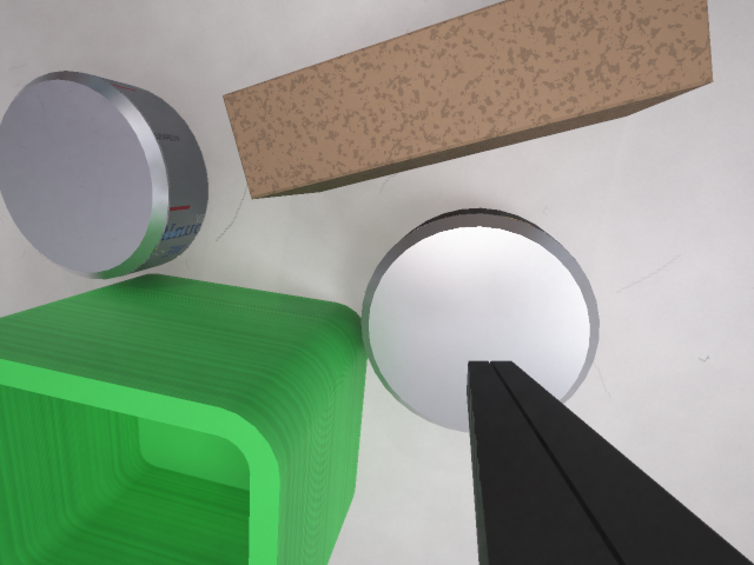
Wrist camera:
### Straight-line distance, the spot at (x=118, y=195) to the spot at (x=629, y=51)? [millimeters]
180 mm

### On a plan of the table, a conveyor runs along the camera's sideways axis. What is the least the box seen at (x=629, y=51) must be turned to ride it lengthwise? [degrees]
13°

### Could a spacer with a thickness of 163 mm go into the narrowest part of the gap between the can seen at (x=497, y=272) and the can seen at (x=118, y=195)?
no

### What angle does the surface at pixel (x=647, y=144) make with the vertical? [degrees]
90°

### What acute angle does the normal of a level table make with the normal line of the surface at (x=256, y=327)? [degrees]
90°

